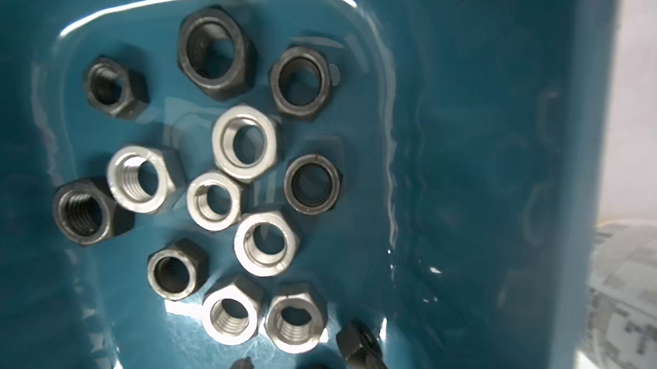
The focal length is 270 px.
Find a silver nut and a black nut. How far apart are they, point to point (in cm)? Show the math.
Silver nut: pixel (131, 156), depth ≈ 9.8 cm
Black nut: pixel (224, 77), depth ≈ 8.8 cm
Difference in the image plane ≈ 4.4 cm
Depth difference = 9.8 - 8.8 = 1.0 cm
Distance = √(difference in the image plane² + depth difference²) = √(4.4² + 1.0²) = 4.5 cm
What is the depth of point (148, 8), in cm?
9.6
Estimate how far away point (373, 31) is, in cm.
9.3
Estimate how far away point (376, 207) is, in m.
0.105
